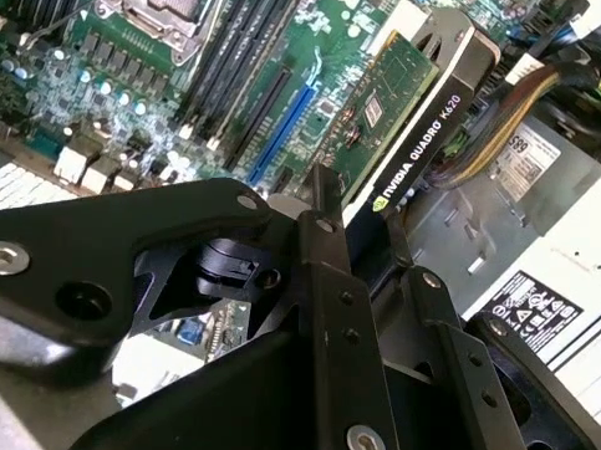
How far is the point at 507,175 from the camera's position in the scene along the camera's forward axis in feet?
0.991

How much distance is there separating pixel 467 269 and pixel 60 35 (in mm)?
311

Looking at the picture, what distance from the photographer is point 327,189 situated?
140 mm

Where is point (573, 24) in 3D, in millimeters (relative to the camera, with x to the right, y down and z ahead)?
(162, -120, 282)

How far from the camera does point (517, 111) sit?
0.282 meters

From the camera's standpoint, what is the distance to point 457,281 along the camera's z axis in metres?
0.292

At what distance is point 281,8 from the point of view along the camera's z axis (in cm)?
33.0

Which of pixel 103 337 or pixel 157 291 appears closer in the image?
pixel 103 337

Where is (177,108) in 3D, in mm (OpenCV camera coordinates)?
(-89, -85, 364)

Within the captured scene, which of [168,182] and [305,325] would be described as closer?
[305,325]

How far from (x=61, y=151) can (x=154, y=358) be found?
0.617 feet

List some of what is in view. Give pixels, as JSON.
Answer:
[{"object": "gpu", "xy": [412, 127]}]

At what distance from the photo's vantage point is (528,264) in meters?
0.253

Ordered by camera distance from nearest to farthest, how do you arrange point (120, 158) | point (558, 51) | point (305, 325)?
point (305, 325), point (558, 51), point (120, 158)

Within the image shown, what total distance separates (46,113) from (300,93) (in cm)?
18.8

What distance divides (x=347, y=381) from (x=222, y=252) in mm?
45

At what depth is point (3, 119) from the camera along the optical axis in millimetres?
367

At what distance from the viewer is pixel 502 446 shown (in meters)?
0.071
